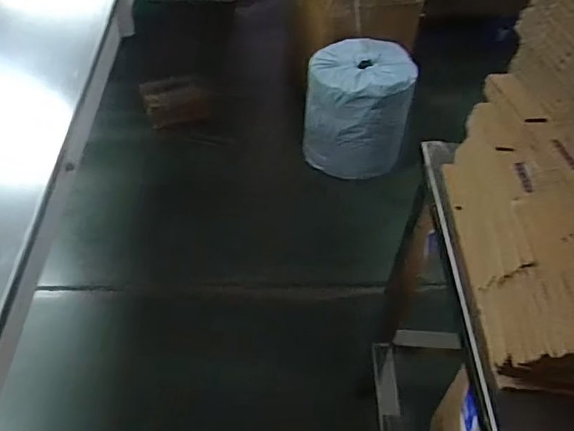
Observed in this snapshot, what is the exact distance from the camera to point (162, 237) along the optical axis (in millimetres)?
2324

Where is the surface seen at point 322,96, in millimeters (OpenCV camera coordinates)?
(111, -372, 1664)

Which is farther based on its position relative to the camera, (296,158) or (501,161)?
(296,158)

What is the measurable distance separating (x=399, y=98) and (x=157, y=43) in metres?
1.15

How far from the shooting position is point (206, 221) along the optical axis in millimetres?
2281

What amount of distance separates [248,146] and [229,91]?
255 mm

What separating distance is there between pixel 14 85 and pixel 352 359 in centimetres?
101.6

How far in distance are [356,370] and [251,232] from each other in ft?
3.08

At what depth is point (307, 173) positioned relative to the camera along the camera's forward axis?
2.06 meters

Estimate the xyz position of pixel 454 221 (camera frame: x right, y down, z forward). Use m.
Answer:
(0.209, 0.007, 0.677)

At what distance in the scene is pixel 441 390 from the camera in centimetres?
123.4

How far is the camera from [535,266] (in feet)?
1.54

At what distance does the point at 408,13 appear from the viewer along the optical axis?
6.173 feet

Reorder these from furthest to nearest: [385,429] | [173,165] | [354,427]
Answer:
1. [173,165]
2. [354,427]
3. [385,429]

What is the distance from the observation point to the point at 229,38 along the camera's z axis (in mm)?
2244

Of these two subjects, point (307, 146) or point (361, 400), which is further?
point (307, 146)

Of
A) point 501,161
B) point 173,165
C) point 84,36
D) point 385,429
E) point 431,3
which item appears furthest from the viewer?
point 173,165

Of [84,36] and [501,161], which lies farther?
[84,36]

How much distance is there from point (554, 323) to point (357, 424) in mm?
980

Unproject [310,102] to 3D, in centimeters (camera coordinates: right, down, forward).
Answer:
(7.5, -37.5, 175.8)

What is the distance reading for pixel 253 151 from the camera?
218.2 cm

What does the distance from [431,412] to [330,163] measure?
2.898 ft

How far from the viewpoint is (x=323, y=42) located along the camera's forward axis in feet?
6.02
